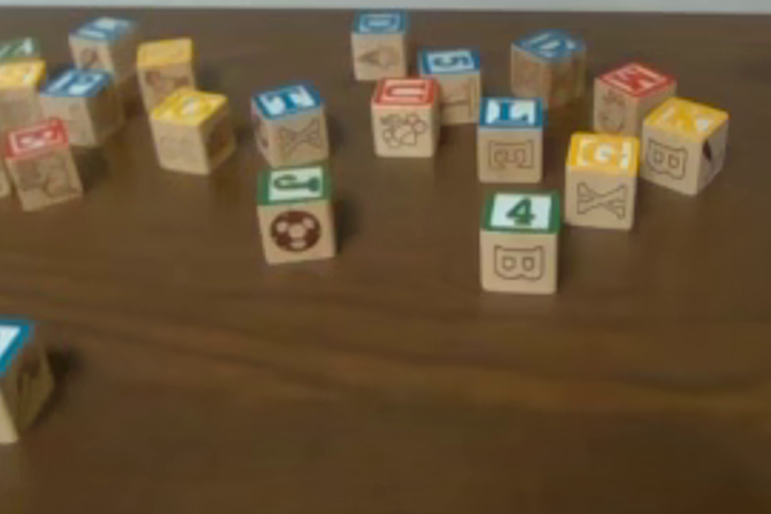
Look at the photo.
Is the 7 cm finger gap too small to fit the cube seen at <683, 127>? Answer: no
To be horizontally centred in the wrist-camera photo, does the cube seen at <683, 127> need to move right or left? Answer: left
